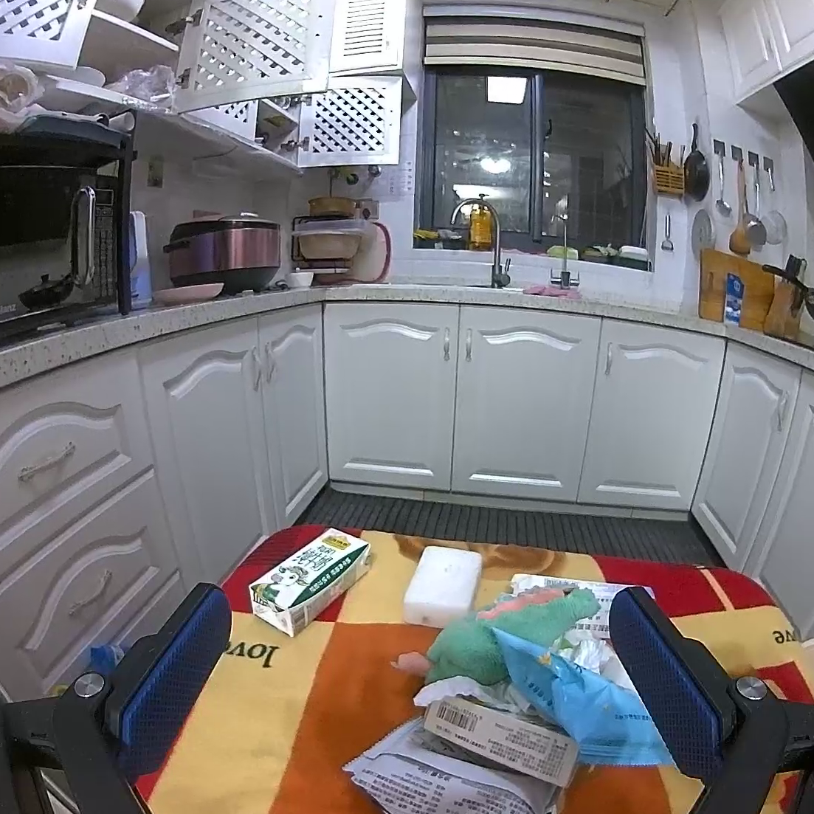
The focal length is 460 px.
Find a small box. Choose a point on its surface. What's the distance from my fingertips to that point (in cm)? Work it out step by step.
Where the fingertips would meet: at (419, 586), depth ≈ 13.1 cm
Small box: at (293, 592), depth ≈ 35.6 cm
Ahead = object depth - fingertip depth = 35.6 - 13.1 = 22.5 cm
Right of the fingertips ≈ -10.5 cm
Down from the fingertips ≈ 6.7 cm
Straight-line distance = √(ahead² + right² + down²) = √(22.5² + (-10.5)² + 6.7²) = 25.7 cm
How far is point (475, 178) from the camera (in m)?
1.790
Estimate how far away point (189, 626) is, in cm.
8.6
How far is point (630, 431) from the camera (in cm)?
144.3
